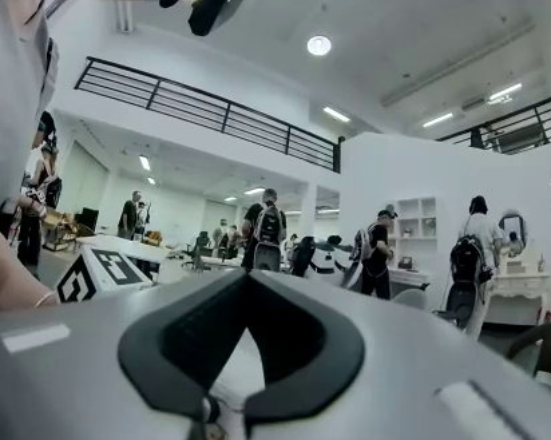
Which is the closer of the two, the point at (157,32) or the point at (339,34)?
The point at (157,32) is the nearer one.
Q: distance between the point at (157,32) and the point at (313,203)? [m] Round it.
Looks like 5.3 meters.
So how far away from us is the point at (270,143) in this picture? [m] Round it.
Somewhere near 4.3 meters.
